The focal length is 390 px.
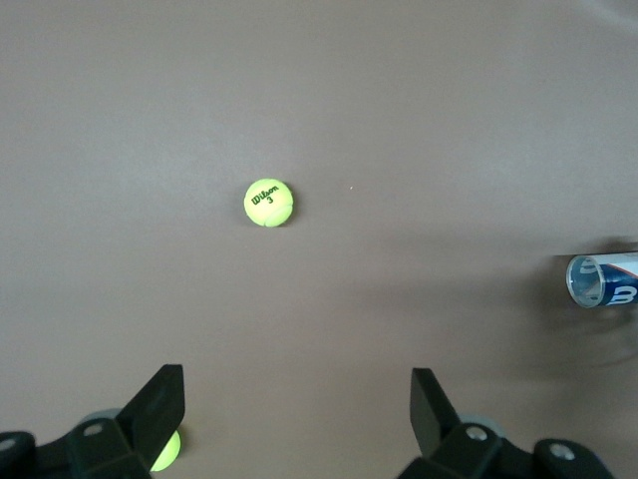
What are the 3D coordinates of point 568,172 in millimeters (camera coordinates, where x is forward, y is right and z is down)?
(577, 371, -108)

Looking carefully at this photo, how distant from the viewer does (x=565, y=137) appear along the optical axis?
57.1 cm

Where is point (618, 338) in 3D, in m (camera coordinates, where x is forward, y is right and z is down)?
(0.604, 0.468, 0.150)

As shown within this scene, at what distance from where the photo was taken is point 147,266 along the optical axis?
59.7 centimetres

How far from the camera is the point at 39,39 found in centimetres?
56.1

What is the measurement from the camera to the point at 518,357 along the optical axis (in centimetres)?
60.8

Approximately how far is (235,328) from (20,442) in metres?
0.514

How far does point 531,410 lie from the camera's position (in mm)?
618

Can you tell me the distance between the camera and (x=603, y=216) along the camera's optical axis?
22.97 inches

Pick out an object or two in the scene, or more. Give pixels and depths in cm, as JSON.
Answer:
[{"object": "ball", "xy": [268, 202], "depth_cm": 52.4}, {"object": "tennis can", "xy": [602, 279], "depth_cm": 52.3}]

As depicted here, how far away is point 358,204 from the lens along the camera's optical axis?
0.584 meters

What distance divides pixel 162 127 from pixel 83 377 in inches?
16.50

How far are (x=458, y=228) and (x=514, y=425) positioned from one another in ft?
1.106

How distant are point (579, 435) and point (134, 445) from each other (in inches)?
29.01

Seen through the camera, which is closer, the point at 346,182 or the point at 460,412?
the point at 346,182

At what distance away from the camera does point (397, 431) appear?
0.623m
